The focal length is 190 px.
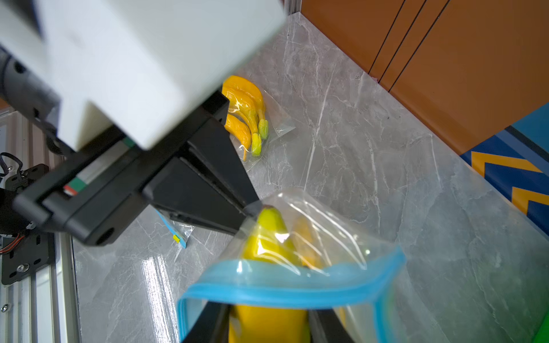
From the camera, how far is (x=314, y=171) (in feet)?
1.254

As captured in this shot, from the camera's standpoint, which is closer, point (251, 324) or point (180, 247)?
point (251, 324)

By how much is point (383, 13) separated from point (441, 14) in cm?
11.6

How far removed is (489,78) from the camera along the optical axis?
0.328m

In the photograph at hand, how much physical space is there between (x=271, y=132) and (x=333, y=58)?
0.284 metres

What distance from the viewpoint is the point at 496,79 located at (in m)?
0.322

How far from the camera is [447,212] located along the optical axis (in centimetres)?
34.4

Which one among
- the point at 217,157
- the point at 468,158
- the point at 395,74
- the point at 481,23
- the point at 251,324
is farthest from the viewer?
the point at 395,74

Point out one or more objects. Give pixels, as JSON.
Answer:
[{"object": "yellow banana", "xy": [269, 234]}]

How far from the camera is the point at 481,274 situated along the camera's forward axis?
0.302m

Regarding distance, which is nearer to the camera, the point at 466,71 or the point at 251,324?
the point at 251,324

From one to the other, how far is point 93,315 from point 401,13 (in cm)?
74.7

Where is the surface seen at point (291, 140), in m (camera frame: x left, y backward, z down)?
(-0.049, -0.413, -0.054)

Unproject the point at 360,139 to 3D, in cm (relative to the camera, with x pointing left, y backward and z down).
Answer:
(-19.7, -41.2, -5.6)

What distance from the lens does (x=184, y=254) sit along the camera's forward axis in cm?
32.1

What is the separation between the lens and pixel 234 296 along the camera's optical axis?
0.072 m

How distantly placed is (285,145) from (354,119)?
0.173 m

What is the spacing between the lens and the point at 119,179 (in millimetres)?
80
